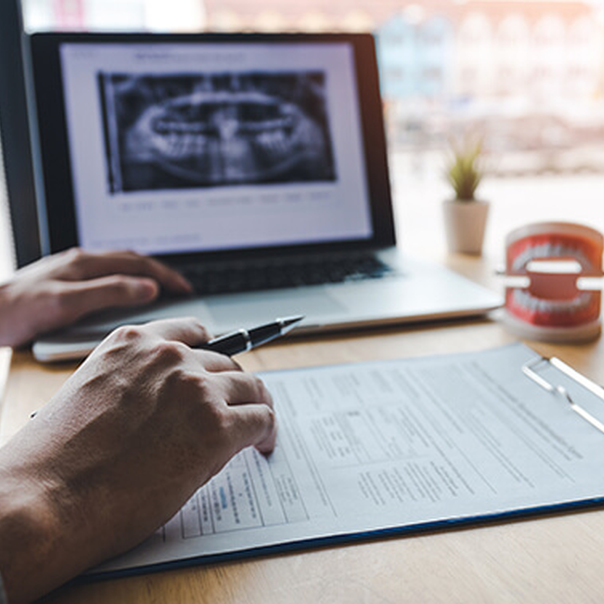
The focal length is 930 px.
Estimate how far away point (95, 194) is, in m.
0.665
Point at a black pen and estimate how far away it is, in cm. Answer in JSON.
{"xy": [247, 337], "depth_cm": 46.2}
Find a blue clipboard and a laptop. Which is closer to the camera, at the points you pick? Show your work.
Blue clipboard: at (545, 380), depth: about 48.5 cm
Laptop: at (229, 178), depth: about 69.8 cm
Comparison: 48.5 < 69.8
Closer to the camera: blue clipboard
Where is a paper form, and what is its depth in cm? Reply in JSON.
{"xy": [404, 455], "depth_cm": 40.8}
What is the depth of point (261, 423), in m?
0.397
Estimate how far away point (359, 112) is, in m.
0.726
